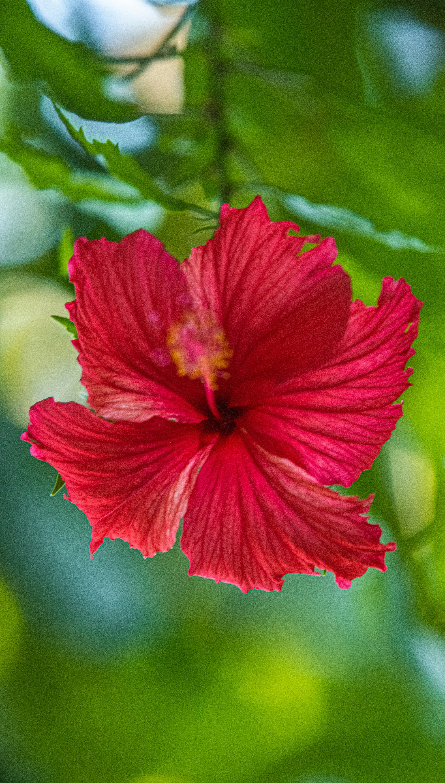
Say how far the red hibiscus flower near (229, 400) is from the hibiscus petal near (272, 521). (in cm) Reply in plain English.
The actual distance between the red hibiscus flower near (229, 400) and the hibiscus petal near (272, 521) is close to 3.6 centimeters.
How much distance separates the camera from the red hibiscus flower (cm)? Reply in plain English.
From where the picture was taken, the red hibiscus flower is about 22.4 centimeters away.
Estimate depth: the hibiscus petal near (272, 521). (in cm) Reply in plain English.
The distance from the camera to the hibiscus petal near (272, 521) is 21.3 centimeters.
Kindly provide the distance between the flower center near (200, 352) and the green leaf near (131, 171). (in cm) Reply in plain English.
The 3D distance between the flower center near (200, 352) and the green leaf near (131, 171) comes to 7.6 centimeters.
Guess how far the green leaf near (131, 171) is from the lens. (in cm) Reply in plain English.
The green leaf near (131, 171) has a depth from the camera of 25.1 centimeters.
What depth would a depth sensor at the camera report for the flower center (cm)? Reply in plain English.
In camera coordinates, the flower center has a depth of 20.8 centimeters.
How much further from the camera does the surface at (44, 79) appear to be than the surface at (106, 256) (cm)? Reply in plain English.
From the viewpoint, the surface at (44, 79) is farther than the surface at (106, 256) by approximately 9.8 centimeters.
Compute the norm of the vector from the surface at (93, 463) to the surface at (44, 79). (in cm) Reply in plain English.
Straight-line distance, the surface at (93, 463) to the surface at (44, 79): 16.9 centimeters.
